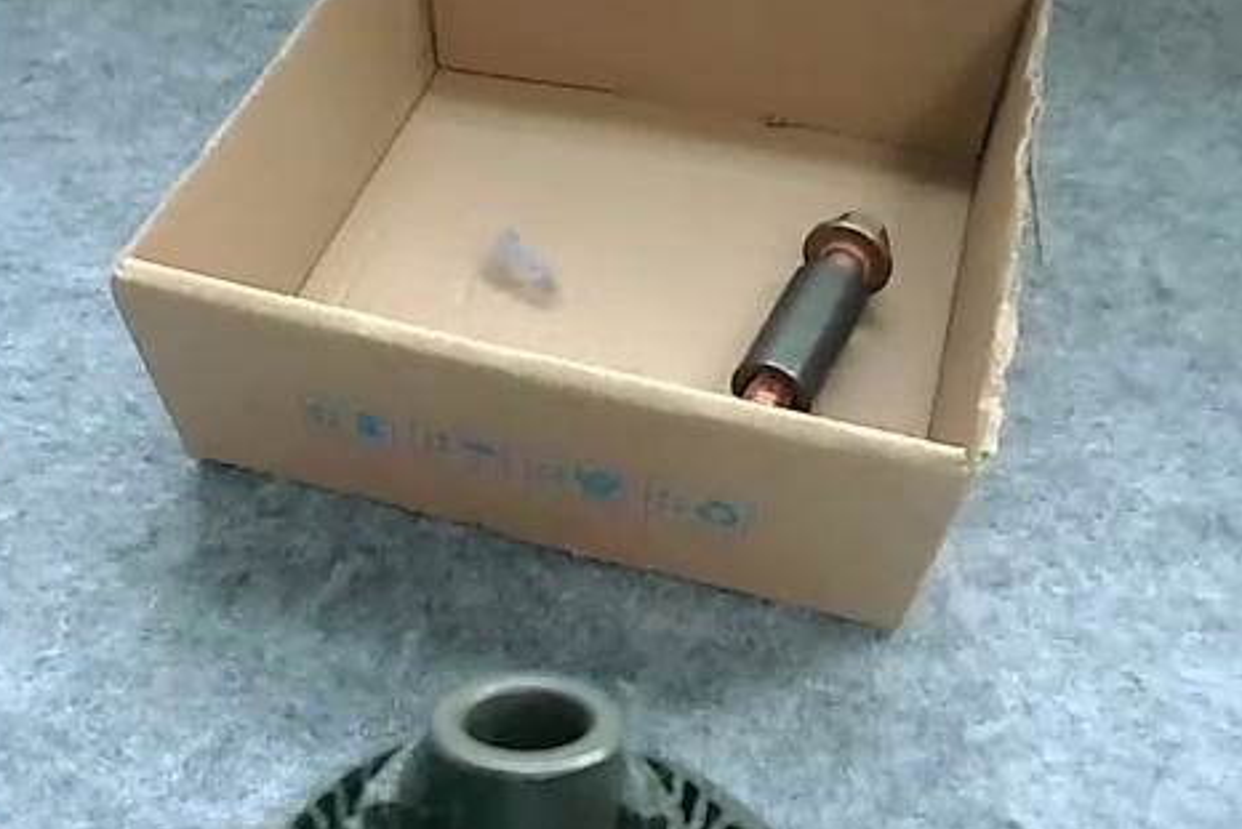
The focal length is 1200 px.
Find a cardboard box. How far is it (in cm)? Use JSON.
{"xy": [654, 91], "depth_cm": 31.9}
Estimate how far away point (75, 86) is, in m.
0.334
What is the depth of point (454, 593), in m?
0.238
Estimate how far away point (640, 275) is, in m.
0.285
